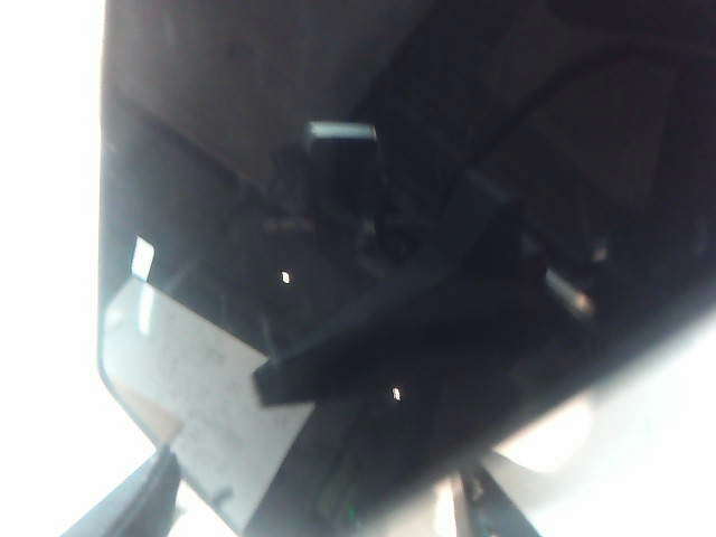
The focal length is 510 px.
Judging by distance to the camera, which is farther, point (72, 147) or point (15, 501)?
point (15, 501)

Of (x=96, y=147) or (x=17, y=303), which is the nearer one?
(x=96, y=147)

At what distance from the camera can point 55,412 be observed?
241mm

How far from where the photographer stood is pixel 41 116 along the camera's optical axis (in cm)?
22.7

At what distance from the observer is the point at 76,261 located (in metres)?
0.21

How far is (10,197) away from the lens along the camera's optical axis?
10.14 inches

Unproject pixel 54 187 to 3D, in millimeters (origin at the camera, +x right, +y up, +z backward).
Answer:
(-136, 35, -223)

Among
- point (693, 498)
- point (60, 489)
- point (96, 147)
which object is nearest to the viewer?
point (693, 498)

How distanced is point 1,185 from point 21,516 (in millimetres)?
186

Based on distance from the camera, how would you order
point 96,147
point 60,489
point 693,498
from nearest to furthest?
point 693,498 < point 96,147 < point 60,489

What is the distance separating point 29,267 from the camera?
0.814 ft

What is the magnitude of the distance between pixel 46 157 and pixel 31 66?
0.04m

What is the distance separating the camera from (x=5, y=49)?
0.820 ft

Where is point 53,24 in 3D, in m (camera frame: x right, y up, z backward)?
(-0.131, 0.102, -0.213)

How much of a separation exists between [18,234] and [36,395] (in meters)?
0.08

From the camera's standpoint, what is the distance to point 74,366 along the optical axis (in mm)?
224

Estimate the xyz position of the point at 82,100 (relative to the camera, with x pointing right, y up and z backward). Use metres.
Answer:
(-0.111, 0.065, -0.201)

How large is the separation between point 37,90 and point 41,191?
0.148ft

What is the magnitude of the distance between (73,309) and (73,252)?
0.03 metres

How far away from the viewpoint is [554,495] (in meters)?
0.10

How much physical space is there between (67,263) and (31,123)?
0.230 feet

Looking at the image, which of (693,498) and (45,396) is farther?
(45,396)

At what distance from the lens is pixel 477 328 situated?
0.11 m
